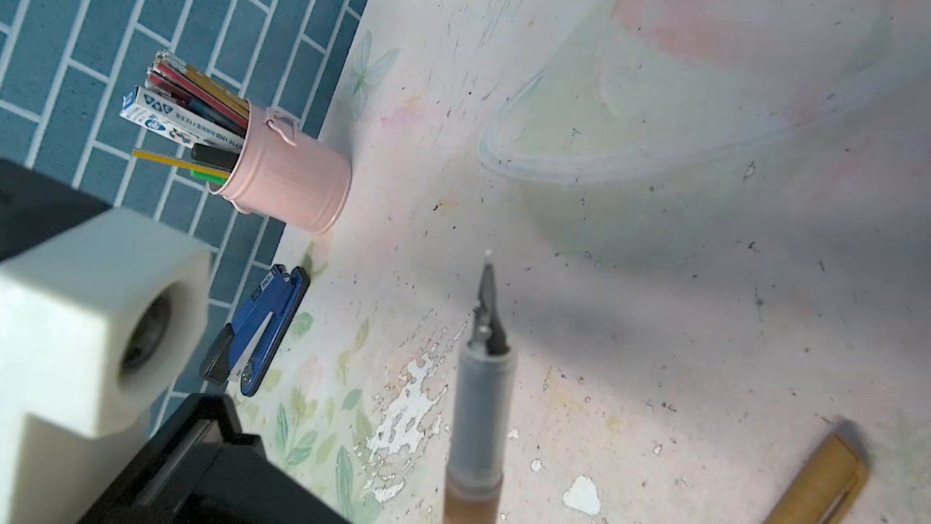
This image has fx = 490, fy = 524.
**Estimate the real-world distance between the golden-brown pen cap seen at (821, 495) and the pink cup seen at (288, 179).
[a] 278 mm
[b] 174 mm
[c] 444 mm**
c

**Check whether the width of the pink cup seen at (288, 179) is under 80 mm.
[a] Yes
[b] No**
b

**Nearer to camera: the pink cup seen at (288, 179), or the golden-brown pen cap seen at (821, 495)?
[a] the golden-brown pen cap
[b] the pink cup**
a

